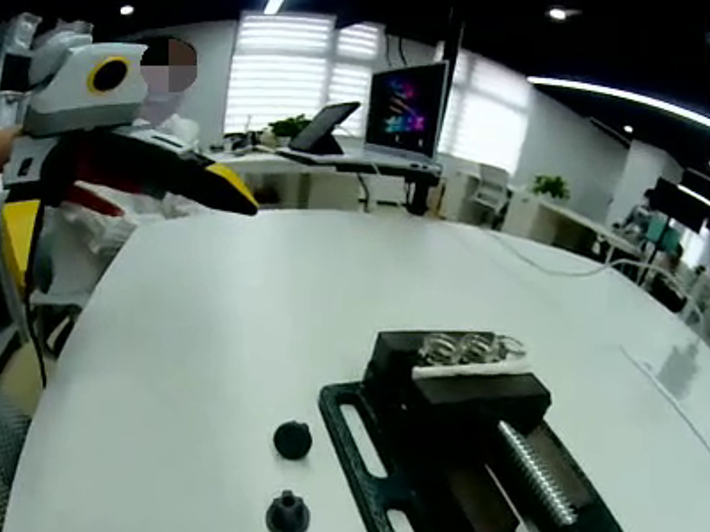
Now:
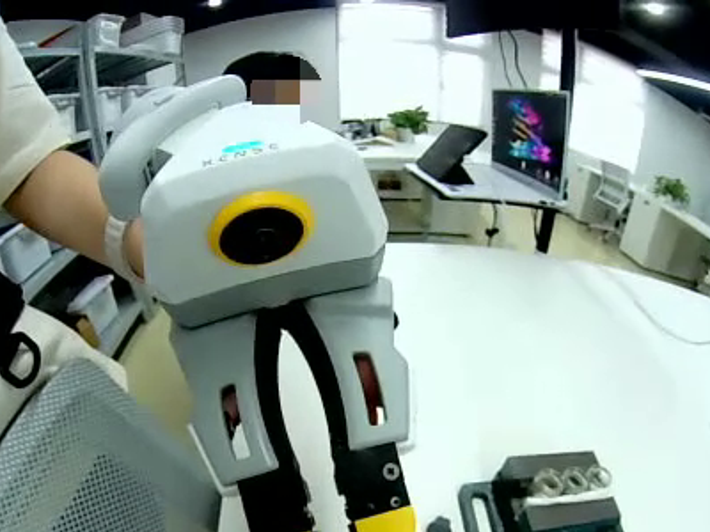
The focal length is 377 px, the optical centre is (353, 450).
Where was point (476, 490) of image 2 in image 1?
[342, 391]
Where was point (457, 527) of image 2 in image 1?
[319, 434]
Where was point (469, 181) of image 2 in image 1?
[339, 151]
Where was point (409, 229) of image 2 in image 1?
hidden
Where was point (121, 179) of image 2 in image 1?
moved
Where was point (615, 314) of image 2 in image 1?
[494, 258]
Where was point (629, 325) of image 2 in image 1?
[511, 267]
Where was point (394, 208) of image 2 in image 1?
hidden
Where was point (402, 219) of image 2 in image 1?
hidden
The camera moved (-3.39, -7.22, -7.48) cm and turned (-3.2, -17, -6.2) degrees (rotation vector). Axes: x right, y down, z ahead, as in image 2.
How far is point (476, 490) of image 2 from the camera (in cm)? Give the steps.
In image 1: (342, 391)
Lens distortion: small
Corrected for the turn = (342, 391) rotated by (3.2, 17, 6.2) degrees = (465, 372)
Shift in y = 372 - 490 = -118 px
Pixels from centre = 372 - 450 = -78 px
Depth = (focal length * move down - pixels from centre * move ahead) / shift = (377 * (-7.22) - (-78) * (-7.48)) / (-118) = (-2721.94 - 583.44) / (-118) = -3305.38 / (-118) = 28.0 cm
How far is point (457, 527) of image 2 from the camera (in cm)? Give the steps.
In image 1: (319, 434)
Lens distortion: small
Corrected for the turn = (319, 434) rotated by (3.2, 17, 6.2) degrees = (435, 415)
Shift in y = 415 - 527 = -112 px
Pixels from centre = 415 - 450 = -35 px
Depth = (focal length * move down - pixels from centre * move ahead) / shift = (377 * (-7.22) - (-35) * (-7.48)) / (-112) = (-2721.94 - 261.8) / (-112) = -2983.74 / (-112) = 26.6 cm
